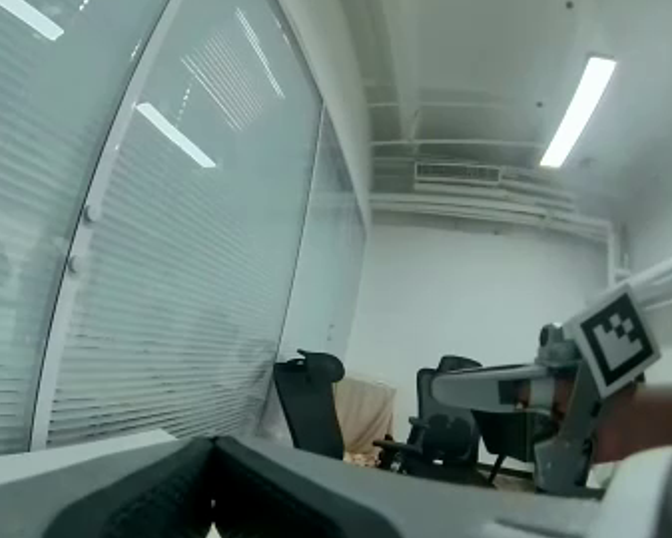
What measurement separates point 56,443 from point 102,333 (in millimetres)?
239

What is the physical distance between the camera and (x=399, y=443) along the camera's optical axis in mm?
1454

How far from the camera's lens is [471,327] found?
134.23 inches

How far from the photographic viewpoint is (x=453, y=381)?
271 millimetres

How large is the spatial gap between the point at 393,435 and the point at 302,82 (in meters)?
3.251

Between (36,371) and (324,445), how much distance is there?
51.24 inches

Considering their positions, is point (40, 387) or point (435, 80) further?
point (435, 80)

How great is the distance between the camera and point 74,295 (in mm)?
373

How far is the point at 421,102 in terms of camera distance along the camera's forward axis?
9.473ft

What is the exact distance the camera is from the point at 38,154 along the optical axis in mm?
303

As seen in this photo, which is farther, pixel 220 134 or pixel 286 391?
pixel 286 391

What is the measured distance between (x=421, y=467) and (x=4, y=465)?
1.985 m

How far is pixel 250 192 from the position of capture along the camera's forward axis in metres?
0.970

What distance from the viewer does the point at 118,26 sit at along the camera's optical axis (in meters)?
0.408

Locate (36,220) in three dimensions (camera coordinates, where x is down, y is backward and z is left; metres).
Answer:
(-0.092, -0.311, 0.447)

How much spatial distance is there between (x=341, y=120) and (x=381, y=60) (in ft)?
3.558

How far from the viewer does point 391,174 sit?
3700 millimetres

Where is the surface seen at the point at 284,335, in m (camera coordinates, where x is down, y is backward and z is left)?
(0.313, -1.392, 0.231)

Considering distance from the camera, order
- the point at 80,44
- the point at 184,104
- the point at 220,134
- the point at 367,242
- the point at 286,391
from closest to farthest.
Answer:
1. the point at 80,44
2. the point at 184,104
3. the point at 220,134
4. the point at 286,391
5. the point at 367,242

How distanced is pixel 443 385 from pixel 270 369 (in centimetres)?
115.6

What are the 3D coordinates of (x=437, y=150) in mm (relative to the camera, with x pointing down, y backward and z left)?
(-1264, -3379, -1147)

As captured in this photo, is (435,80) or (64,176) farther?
(435,80)

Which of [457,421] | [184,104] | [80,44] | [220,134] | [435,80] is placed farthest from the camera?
[435,80]
